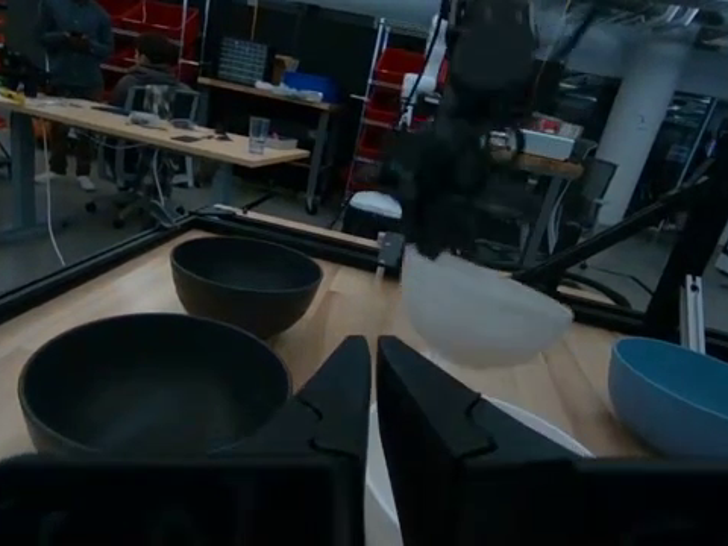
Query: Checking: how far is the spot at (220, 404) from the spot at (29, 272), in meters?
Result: 2.66
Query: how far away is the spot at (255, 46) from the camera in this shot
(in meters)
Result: 4.48
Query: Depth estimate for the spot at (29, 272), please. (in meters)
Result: 2.42
